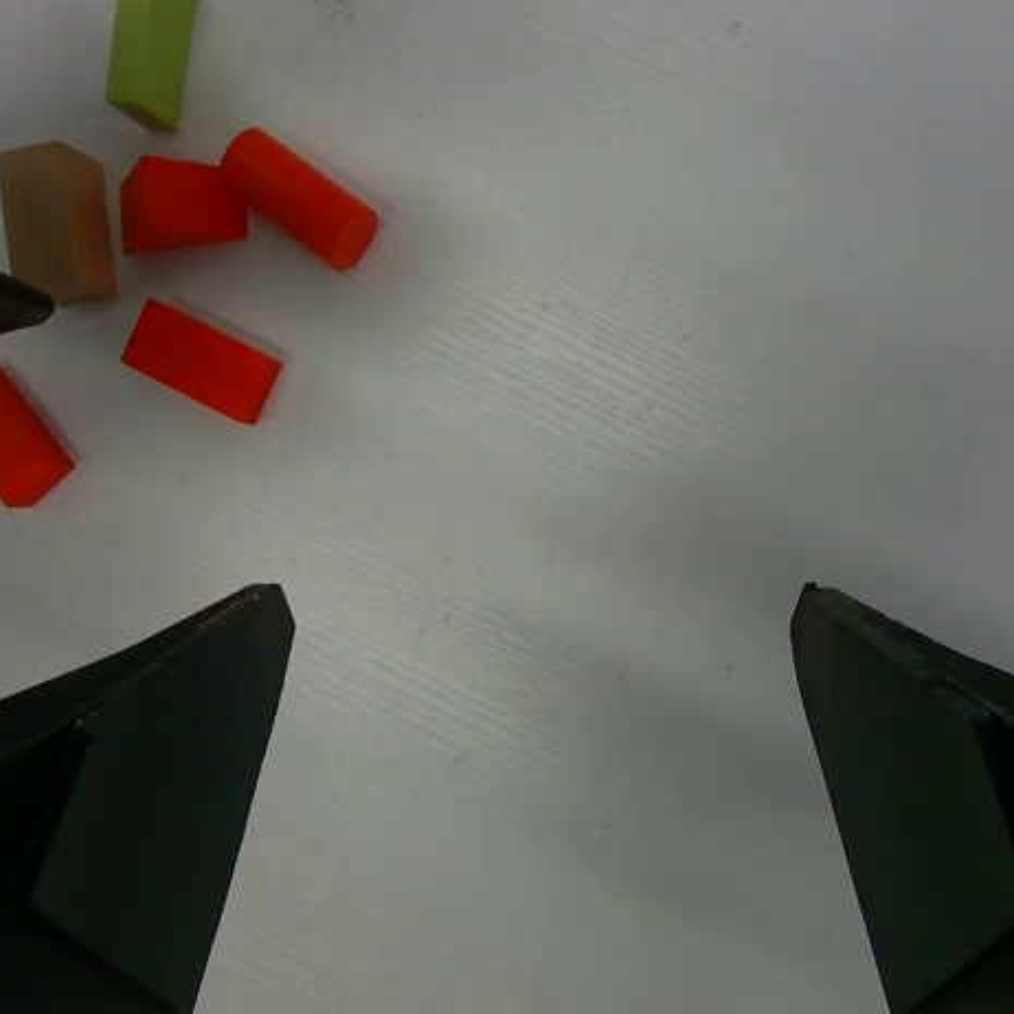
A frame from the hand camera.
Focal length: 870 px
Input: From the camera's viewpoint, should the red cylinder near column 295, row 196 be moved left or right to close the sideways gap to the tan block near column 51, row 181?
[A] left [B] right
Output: [A] left
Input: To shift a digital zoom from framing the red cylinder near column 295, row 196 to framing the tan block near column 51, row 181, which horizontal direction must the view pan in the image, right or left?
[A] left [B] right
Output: [A] left
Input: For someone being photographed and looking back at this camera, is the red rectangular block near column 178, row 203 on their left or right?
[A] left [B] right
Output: [B] right
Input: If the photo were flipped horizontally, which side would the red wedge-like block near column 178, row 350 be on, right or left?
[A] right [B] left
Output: [A] right
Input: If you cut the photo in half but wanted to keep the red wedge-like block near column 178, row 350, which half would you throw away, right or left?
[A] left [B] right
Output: [B] right
